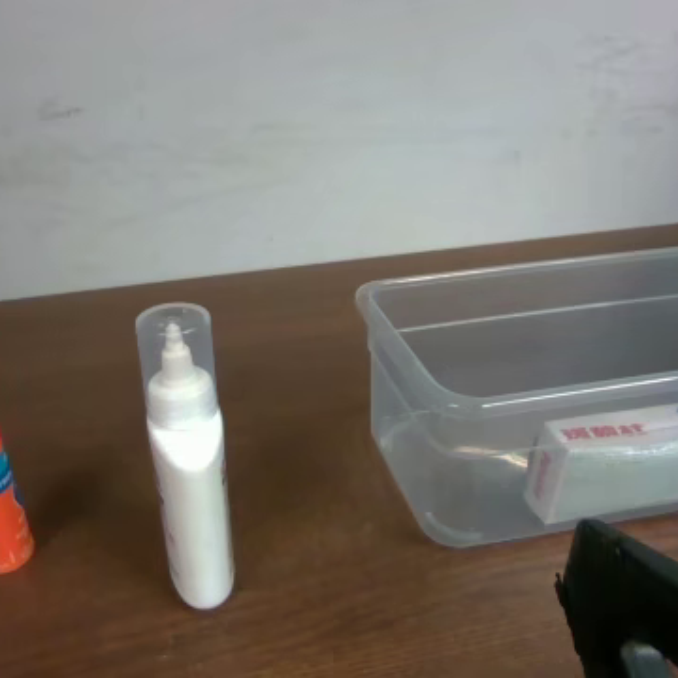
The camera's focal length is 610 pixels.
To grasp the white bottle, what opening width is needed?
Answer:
Roughly 2.7 centimetres
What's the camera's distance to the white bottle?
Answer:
Roughly 23.9 centimetres
